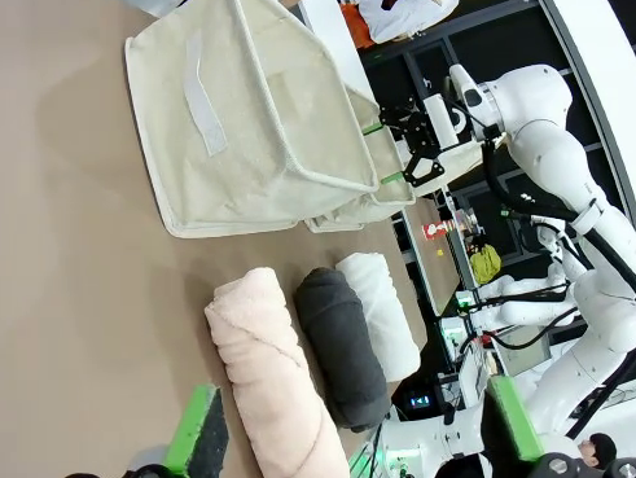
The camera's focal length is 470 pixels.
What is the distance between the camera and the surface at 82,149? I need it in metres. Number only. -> 0.337
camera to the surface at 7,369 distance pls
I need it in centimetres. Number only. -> 22.3
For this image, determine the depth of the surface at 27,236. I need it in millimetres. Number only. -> 269
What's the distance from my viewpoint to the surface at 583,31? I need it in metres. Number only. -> 3.697
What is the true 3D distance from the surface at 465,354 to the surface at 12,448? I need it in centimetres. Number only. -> 221.1
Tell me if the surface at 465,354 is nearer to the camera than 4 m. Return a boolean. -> True
